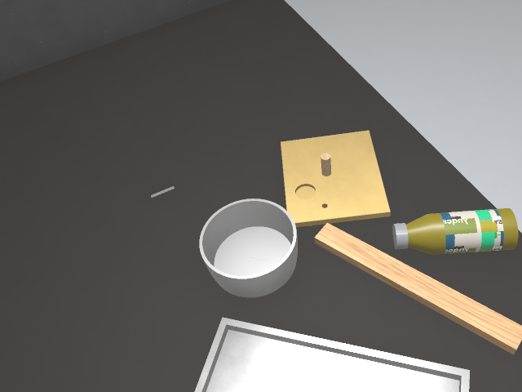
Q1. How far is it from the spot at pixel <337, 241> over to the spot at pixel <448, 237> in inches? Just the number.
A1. 5.0

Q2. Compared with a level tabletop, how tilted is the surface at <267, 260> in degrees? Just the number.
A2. 0

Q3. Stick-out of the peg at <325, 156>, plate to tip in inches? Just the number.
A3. 1.3

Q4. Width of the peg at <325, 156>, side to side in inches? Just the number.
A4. 0.5

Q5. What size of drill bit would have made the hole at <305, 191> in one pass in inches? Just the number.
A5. 1.1

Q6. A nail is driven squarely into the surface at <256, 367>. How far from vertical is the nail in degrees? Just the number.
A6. 0

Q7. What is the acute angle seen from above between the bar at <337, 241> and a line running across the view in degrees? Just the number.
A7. 40

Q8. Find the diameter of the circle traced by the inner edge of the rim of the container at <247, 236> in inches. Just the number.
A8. 4.2

